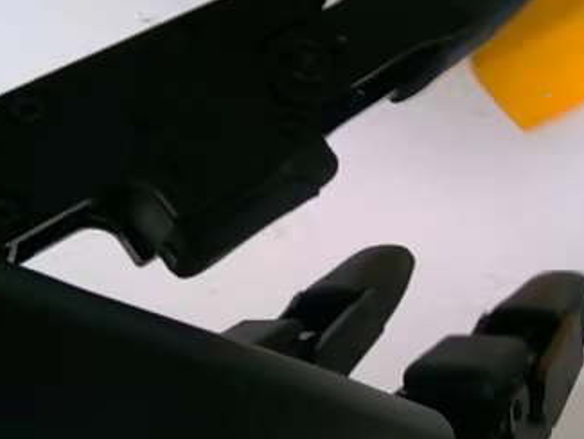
From where the picture was taken, the spot at 256,286 is about 472 millimeters away.
From the lens, the spot at 380,110 is about 334 millimeters away.
Relative to the camera, the spot at 97,263 sits at a depth of 429 millimeters.
The camera's distance to the spot at 358,241 comes out to 430 millimeters.
The spot at 380,110 and the spot at 408,180 are 60 millimeters apart.
The depth of the spot at 408,180 is 381 millimeters.
The scene depth at the spot at 74,22 is 286 millimeters.
